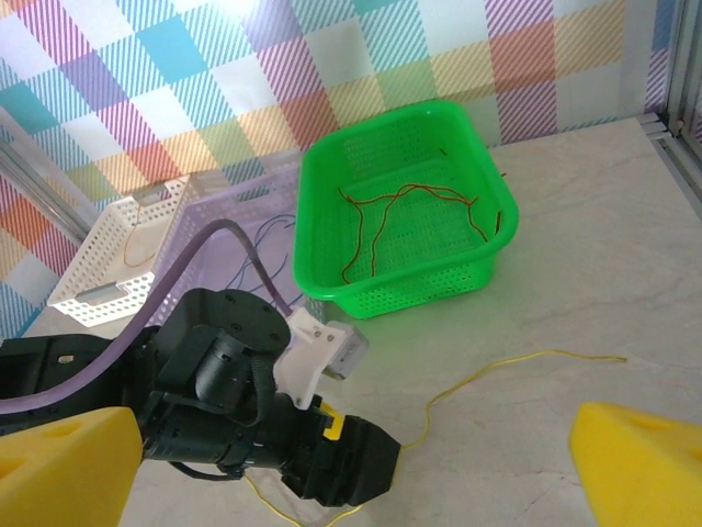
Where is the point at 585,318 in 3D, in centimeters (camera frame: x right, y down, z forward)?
(25.4, 5.7, 45.5)

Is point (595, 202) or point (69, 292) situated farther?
point (69, 292)

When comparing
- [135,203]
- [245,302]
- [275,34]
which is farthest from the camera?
[135,203]

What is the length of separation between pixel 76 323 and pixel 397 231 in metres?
0.61

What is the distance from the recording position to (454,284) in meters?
0.50

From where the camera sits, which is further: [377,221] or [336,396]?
[377,221]

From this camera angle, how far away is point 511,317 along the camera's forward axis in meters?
0.49

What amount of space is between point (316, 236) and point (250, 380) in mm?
348

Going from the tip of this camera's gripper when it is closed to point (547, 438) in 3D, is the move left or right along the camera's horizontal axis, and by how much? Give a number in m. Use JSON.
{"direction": "right", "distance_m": 0.182}

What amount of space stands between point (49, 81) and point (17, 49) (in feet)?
0.20

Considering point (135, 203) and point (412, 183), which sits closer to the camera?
point (412, 183)

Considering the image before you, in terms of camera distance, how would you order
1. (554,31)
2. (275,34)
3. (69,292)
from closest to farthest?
(554,31)
(275,34)
(69,292)

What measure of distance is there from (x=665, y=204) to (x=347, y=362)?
1.474 feet

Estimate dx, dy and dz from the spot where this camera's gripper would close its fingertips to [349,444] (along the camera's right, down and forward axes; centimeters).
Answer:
(0.1, 9.9, 23.0)

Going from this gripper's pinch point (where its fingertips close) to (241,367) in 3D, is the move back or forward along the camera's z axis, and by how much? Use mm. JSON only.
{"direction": "forward", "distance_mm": 162}

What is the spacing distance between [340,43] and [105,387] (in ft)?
1.95

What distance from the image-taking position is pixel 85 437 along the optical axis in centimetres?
7.8

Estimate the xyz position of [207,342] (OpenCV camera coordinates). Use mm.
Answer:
(-80, 45, 249)

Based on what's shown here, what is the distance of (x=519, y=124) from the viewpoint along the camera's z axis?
714 mm

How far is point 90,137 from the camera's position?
0.84m

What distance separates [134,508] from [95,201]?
722 millimetres

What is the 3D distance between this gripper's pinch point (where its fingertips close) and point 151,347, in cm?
21.8

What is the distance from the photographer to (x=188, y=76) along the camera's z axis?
0.73m

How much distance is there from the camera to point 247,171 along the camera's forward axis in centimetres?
85.6

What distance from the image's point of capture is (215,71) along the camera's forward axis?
71.6cm

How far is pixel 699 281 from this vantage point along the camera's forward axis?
1.445 feet

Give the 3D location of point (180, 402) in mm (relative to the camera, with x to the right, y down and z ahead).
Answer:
(-100, 83, 259)
